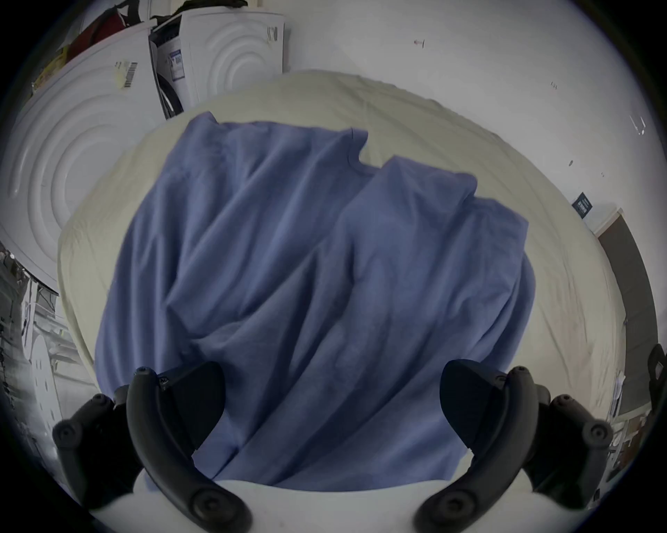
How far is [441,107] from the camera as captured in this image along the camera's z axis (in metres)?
0.354
